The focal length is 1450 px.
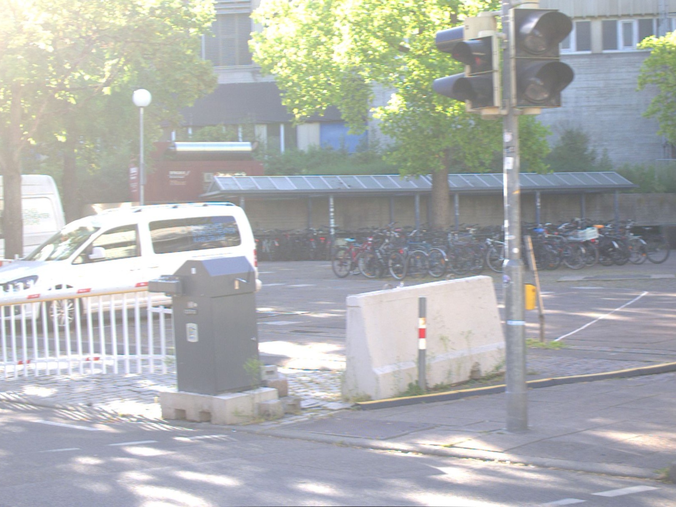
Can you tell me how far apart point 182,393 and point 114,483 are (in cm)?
394

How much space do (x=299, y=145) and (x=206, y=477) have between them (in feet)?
183

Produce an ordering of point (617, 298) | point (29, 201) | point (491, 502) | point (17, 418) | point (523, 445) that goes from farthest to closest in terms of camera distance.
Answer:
point (29, 201) > point (617, 298) > point (17, 418) > point (523, 445) > point (491, 502)

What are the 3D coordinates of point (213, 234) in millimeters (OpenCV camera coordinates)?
(-2067, -313, 24026)

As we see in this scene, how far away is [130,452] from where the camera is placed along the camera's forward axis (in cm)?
1104

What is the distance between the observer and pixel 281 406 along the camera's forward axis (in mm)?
12782

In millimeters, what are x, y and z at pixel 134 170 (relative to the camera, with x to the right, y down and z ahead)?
(-7488, -3036, 53304)

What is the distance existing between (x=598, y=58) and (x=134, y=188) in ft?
73.4

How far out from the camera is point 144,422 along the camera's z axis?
1343 centimetres

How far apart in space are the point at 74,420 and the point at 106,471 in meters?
3.41

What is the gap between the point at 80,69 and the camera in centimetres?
2676

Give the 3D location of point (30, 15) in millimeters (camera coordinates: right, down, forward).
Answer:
(-5601, -4302, 26369)

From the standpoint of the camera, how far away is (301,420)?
12833 mm

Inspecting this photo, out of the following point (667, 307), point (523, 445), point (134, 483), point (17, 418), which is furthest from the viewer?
point (667, 307)

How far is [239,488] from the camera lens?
363 inches

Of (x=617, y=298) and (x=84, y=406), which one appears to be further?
(x=617, y=298)

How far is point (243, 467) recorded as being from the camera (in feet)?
33.8

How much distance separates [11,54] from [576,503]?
1956 cm

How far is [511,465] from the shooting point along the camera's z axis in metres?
10.2

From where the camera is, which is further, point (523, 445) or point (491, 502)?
point (523, 445)

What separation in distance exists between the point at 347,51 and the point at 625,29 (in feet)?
97.8

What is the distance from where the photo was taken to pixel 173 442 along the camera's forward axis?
38.3 ft

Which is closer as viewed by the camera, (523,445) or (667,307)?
(523,445)
